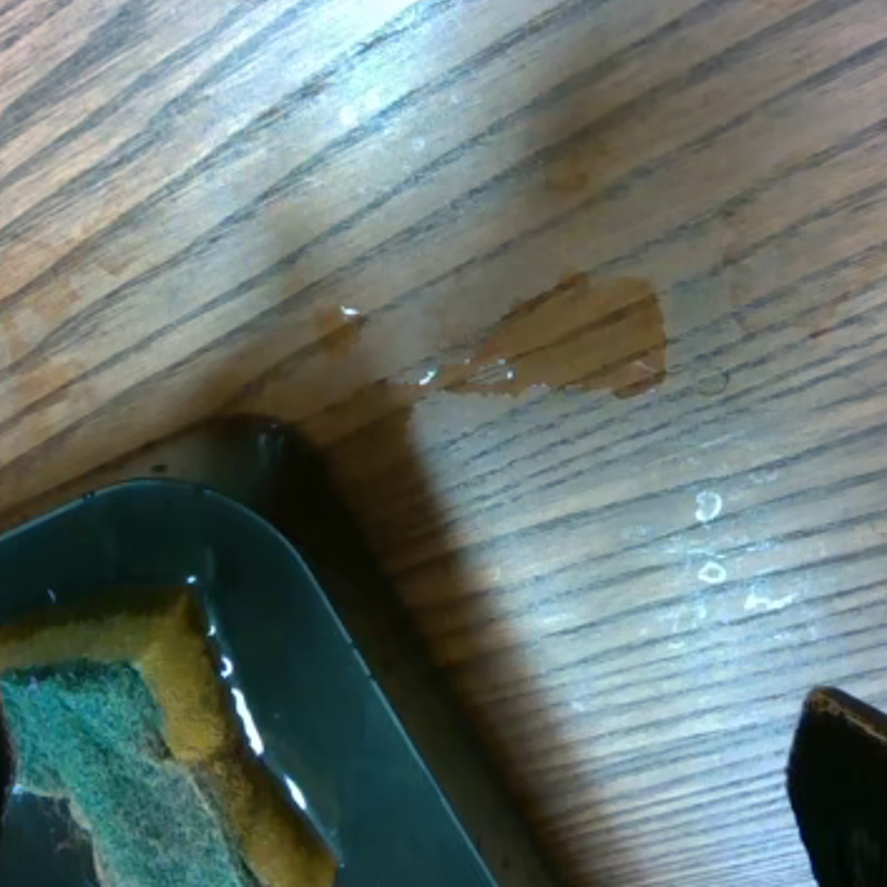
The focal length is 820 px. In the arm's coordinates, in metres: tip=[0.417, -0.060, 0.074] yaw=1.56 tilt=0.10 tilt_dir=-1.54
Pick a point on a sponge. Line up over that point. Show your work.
Sponge: pixel (129, 737)
Where the gripper would land: (438, 440)
Gap right in the picture ≈ -0.059 m
Gap up in the picture ≈ -0.056 m
Picture right, in the arm's axes = (cos(yaw), sin(yaw)) = (cos(1.56), sin(1.56)) = (0.011, 1.000)
Picture up, in the arm's axes = (-sin(yaw), cos(yaw)) = (-1.000, 0.011)
Move = gap right * picture right + gap up * picture up = -0.059 * (0.011, 1.000) + (-0.056) * (-1.000, 0.011) = (0.055, -0.060) m
Target = tip + move = (0.417, -0.060) + (0.055, -0.060) = (0.472, -0.120) m
Length of the move = sqrt(0.055^2 + (-0.060)^2) = 0.081 m
Lined up already (within 0.02 m)? 0.081 >= 0.02, so no
